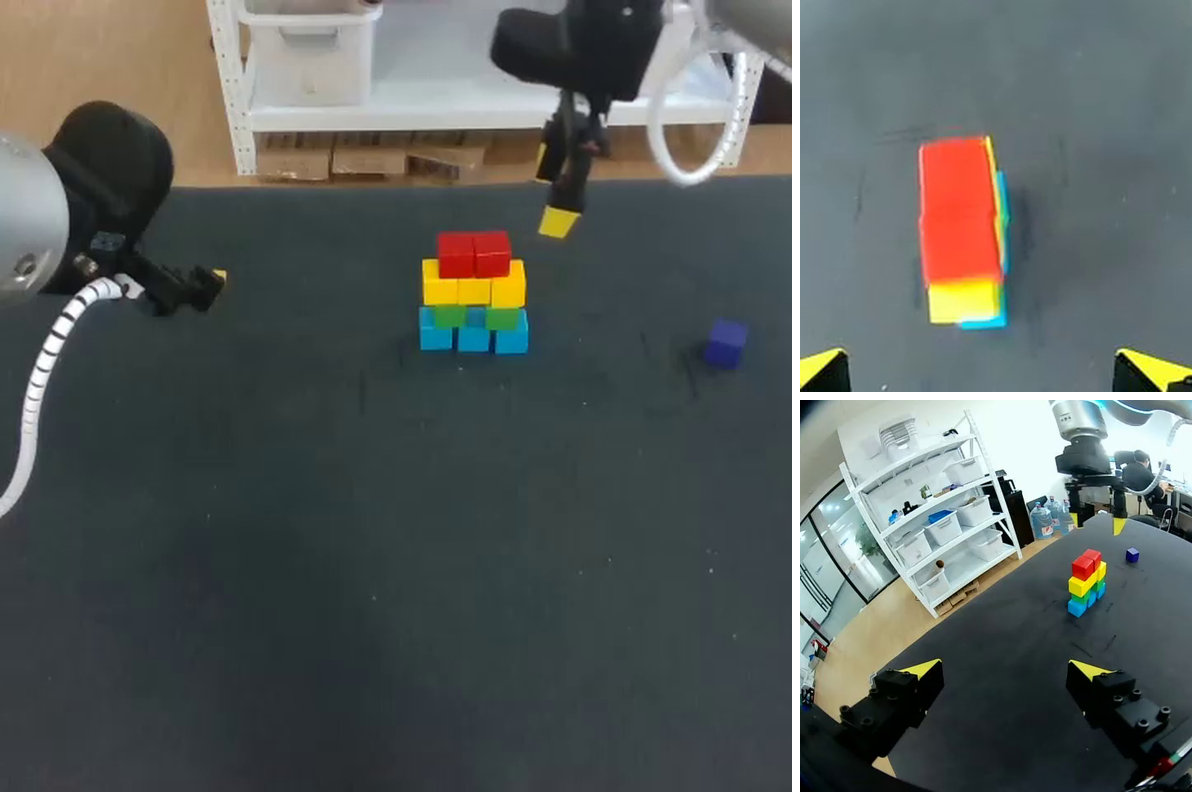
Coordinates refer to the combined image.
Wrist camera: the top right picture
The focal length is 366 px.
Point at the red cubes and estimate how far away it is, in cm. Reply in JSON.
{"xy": [954, 209], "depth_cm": 14.9}
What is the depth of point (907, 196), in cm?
28.1
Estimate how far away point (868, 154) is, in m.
0.293
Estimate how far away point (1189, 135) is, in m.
0.268
